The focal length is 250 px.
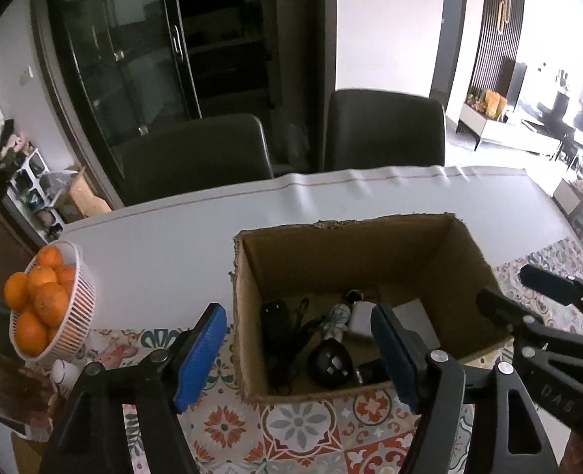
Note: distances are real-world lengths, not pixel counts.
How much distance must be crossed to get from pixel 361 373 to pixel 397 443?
0.116 metres

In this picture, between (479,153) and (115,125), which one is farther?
(479,153)

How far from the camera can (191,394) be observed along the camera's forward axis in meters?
0.067

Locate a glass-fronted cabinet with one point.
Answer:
(118,47)

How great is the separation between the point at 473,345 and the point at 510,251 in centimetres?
31.6

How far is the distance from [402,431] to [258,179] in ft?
1.752

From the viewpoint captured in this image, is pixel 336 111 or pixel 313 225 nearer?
pixel 313 225

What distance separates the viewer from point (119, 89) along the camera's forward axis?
96.0 centimetres

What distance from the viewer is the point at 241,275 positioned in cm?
21.0

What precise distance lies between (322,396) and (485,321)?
0.180 metres

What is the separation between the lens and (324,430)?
23.0cm

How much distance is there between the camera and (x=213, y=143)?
499 millimetres

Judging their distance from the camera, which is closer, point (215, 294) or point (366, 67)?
point (215, 294)

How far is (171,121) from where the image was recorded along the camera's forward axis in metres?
1.211

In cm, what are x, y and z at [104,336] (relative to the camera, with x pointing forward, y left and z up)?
(30.3, 31.3, -16.2)

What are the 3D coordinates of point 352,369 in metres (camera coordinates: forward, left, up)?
(0.257, -0.071, -0.156)

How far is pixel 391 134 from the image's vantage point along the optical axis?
0.638 m

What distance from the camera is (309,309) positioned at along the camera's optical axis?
0.322 metres
